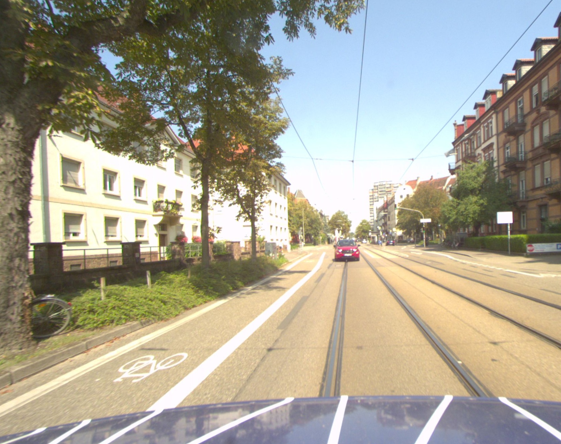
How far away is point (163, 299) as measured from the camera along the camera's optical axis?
26.4 feet

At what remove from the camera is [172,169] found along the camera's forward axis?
29539mm

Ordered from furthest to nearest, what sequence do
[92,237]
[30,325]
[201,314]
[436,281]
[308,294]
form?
1. [92,237]
2. [436,281]
3. [308,294]
4. [201,314]
5. [30,325]

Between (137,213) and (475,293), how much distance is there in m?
23.0

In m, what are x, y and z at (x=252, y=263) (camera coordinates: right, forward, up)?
(-1.21, 15.74, -2.08)

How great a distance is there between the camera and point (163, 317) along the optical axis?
735 cm

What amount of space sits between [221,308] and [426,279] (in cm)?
794

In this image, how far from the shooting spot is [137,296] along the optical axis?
7.74 metres

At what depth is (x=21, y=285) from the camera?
217 inches

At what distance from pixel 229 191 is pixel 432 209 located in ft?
182

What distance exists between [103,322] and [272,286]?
6263 mm

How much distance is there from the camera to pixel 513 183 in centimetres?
2754

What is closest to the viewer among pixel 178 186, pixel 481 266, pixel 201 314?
pixel 201 314

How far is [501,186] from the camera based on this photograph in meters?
25.6

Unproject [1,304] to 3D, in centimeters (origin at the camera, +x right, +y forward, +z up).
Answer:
(-376, 517, -118)

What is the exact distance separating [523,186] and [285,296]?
2941cm

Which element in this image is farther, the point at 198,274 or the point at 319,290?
the point at 198,274

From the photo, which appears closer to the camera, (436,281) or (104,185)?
(436,281)

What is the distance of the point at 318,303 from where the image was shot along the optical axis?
7964 mm

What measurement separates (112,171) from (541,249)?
27.9 m

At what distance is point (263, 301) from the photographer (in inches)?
359

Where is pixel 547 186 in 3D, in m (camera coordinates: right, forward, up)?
(22.37, 22.06, 3.11)

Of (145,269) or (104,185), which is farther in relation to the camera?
(104,185)
